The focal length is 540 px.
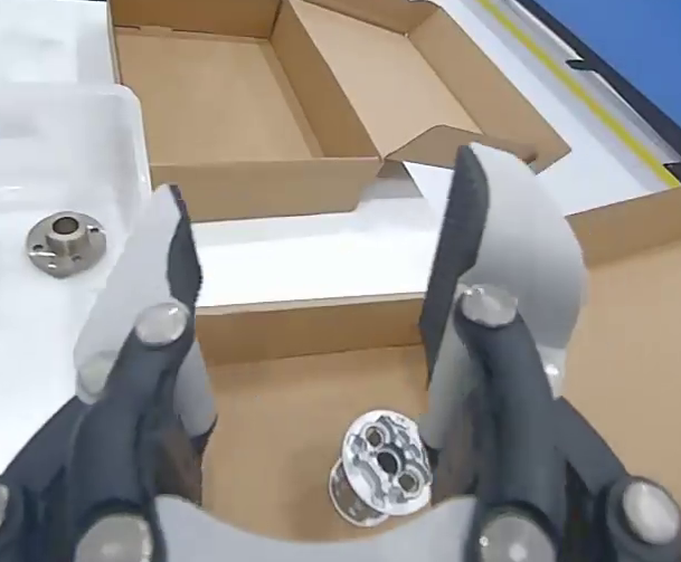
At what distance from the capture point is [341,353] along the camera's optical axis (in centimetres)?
40.9

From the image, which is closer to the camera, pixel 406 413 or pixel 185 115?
pixel 406 413

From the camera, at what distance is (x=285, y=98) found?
1.841 ft

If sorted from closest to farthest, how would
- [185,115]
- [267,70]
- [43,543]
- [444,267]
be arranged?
[43,543] → [444,267] → [185,115] → [267,70]

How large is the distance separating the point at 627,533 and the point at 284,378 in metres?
0.325

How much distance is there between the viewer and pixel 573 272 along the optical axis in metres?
0.093

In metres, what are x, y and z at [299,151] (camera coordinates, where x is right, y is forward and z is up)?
(-0.041, 0.516, 0.124)

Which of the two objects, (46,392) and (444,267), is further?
(46,392)

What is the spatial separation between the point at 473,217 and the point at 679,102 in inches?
86.34

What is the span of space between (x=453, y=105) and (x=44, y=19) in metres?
0.465

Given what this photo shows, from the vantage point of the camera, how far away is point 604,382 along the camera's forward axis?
0.354 meters

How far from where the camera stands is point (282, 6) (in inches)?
23.80

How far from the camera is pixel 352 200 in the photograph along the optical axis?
476 millimetres

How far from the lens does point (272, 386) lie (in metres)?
0.380

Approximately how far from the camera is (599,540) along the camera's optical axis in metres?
0.073

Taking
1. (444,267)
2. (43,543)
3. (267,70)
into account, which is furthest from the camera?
(267,70)

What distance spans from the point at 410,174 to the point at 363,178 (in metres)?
0.095

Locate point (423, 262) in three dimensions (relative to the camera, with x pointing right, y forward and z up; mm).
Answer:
(72, 478, 16)

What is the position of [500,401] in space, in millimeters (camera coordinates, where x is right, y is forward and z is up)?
(22, 78, -16)

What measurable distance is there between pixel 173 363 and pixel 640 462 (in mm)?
328

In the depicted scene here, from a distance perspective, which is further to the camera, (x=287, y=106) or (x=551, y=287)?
(x=287, y=106)

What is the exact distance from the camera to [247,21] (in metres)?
0.603

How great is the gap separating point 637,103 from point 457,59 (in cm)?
163.7
